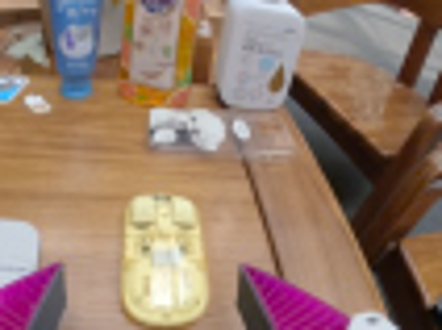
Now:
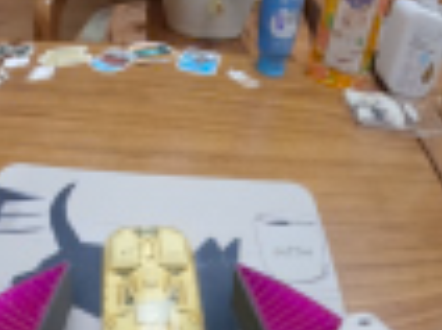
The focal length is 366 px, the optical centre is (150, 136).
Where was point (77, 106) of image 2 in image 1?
out of view
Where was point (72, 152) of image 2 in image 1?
out of view
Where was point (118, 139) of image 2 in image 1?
out of view
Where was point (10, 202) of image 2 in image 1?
out of view
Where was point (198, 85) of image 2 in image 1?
out of view
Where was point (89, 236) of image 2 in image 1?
out of view
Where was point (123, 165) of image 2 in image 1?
out of view
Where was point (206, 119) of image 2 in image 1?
out of view
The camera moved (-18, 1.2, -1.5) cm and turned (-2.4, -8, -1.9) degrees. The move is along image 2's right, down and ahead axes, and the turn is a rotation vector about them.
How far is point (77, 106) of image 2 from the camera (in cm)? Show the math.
Match in image 1: out of view, so can't triangulate
Estimated depth ≈ 37.0 cm
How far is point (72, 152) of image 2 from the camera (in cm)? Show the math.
Match in image 1: out of view, so can't triangulate
Estimated depth ≈ 31.5 cm
